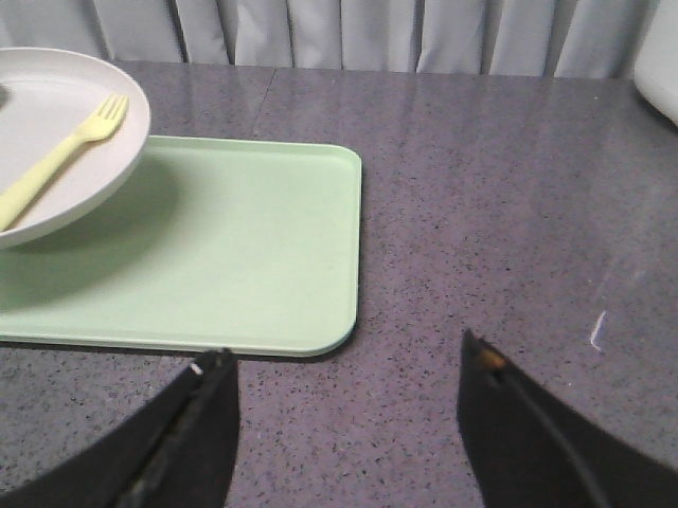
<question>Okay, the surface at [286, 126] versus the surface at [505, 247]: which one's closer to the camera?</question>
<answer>the surface at [505, 247]</answer>
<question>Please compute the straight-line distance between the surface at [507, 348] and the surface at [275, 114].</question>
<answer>approx. 38.8 centimeters</answer>
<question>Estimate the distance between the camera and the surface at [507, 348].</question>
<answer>approx. 33.6 centimeters</answer>
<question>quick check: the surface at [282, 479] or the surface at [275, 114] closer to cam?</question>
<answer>the surface at [282, 479]</answer>
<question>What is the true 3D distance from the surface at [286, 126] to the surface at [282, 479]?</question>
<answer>approx. 40.3 centimeters</answer>
